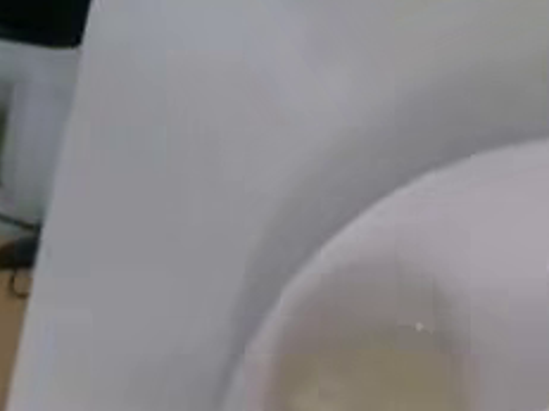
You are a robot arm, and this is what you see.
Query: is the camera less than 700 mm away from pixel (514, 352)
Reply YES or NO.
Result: YES.
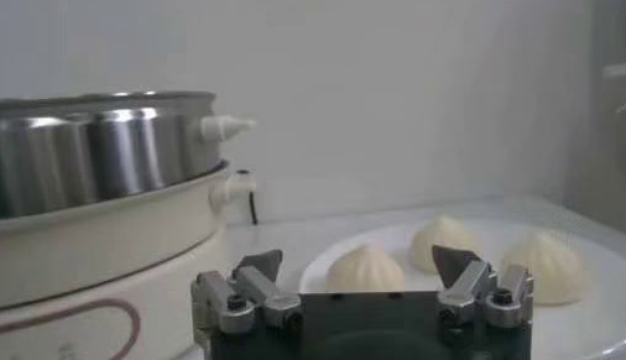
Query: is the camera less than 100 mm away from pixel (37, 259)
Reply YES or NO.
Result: NO.
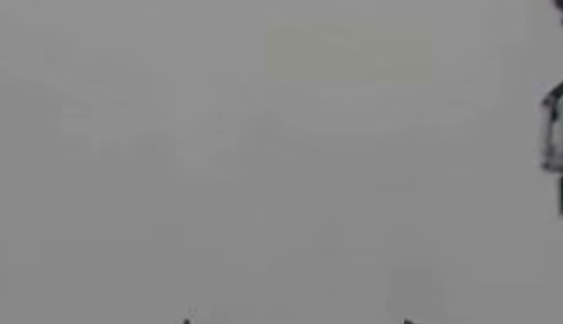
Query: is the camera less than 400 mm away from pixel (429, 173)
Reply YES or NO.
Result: NO.
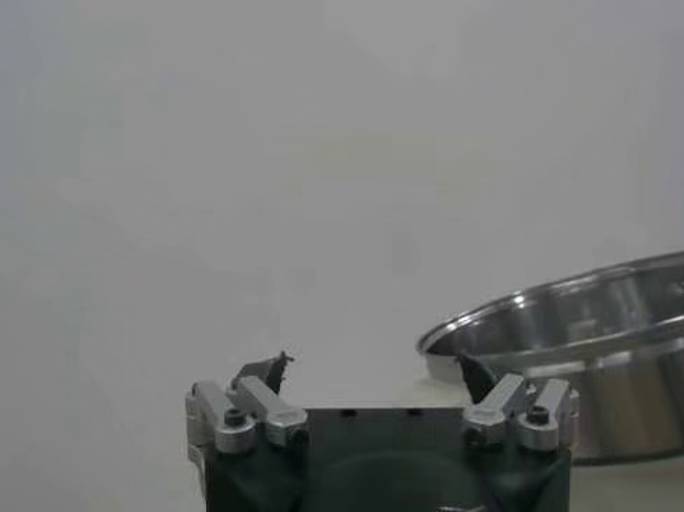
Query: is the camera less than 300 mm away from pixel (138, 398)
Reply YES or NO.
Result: NO.
